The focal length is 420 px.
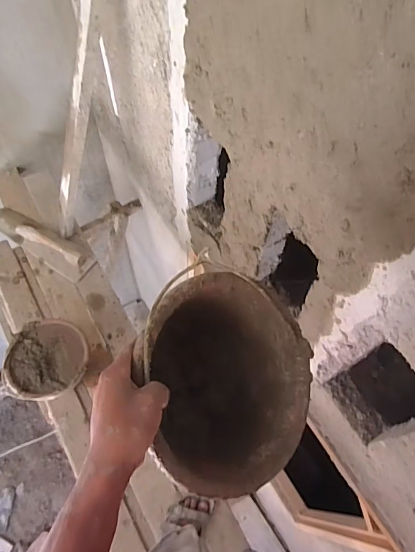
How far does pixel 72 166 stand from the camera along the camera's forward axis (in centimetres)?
141.9

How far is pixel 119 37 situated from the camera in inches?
48.03

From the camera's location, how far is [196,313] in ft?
2.054

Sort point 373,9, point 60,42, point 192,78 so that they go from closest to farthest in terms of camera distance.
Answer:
point 373,9 < point 192,78 < point 60,42

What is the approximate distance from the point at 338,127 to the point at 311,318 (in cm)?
46.5

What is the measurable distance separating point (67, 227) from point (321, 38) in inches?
52.32

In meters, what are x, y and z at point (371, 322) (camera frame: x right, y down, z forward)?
(0.283, 0.080, 0.724)

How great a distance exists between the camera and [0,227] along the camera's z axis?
1807 millimetres

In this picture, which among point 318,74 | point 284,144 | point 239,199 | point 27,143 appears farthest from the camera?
point 27,143

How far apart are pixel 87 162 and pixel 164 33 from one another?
1326mm

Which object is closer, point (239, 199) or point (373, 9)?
point (373, 9)

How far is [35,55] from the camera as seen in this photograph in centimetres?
163.0

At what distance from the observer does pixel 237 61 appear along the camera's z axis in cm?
70.5

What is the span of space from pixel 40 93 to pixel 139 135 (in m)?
0.550

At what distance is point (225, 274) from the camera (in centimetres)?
51.1

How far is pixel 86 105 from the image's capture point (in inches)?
49.45

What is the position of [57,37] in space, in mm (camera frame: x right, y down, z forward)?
(-574, -909, 1606)

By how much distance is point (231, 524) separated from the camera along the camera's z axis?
1280 mm

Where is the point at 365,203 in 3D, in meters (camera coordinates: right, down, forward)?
(0.218, -0.101, 0.581)

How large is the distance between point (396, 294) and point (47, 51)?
1.619 metres

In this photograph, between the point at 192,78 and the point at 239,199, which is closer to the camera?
the point at 192,78

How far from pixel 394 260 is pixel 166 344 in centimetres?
34.6

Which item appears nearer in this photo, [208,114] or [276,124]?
[276,124]
